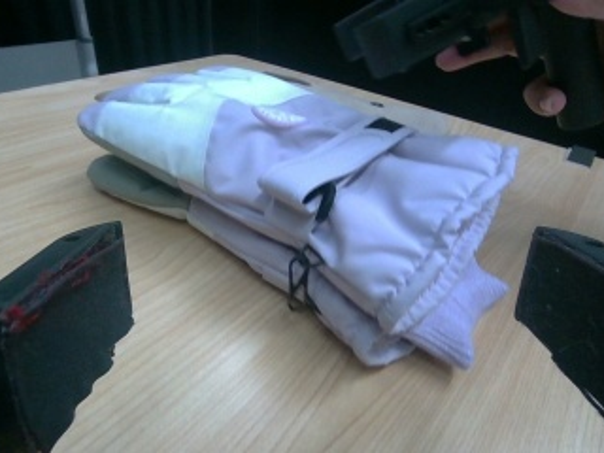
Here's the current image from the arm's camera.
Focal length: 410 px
Is the gloves at pixel [310, 189] further away from the camera than the surface at [51, 91]? (yes/no) -> No.
Tell me the distance from the viewpoint to the surface at [319, 359]. -> 7.1 inches.
From the camera's viewpoint, is the surface at [53, 284] closer in than the surface at [231, 153]? (yes/no) -> Yes.
Please tell me the depth of the surface at [569, 50] as seen from the camera. -> 8.1 inches.
